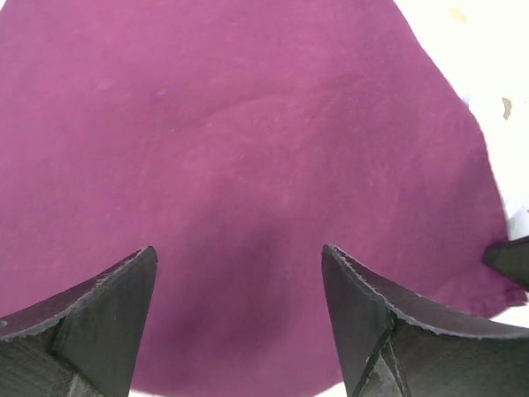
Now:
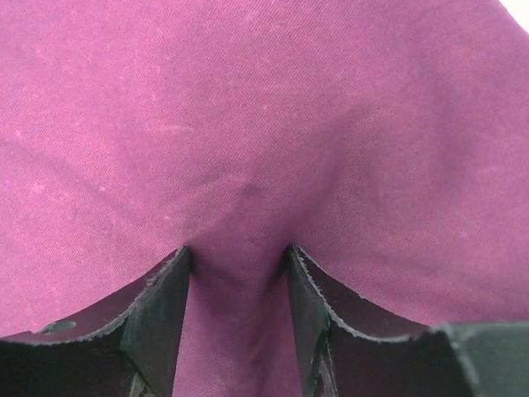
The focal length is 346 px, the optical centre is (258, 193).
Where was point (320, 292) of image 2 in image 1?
on the gripper
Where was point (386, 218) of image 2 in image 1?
[377, 157]
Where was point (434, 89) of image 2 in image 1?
[403, 85]
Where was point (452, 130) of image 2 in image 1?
[411, 110]
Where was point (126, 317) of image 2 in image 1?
on the gripper
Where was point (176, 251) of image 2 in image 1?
on the gripper
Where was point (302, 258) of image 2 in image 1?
on the gripper
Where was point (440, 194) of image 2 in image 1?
[404, 147]
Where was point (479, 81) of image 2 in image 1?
[423, 86]
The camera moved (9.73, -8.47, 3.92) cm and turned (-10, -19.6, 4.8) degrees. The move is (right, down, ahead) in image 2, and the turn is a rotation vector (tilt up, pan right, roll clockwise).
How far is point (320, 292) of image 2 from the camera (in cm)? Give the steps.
Match in image 1: it moves with the camera, so can't triangulate
Estimated depth ≈ 9.2 cm
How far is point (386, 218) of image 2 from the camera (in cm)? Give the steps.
Match in image 1: (377, 157)
Lens distortion: small
With the camera's turn undone = (377, 157) rotated by (10, 19.6, -4.8) degrees = (536, 60)
Disparity in y = 60 − 218 = -158 px
Pixels from centre = 60 − 193 = -133 px
Depth = (focal length × move down − pixels from centre × move ahead) ÷ disparity = (346 × (-8.47) − (-133) × 3.92) ÷ (-158) = (-2930.62 − (-521.36)) ÷ (-158) = -2409.26 ÷ (-158) = 15.2 cm
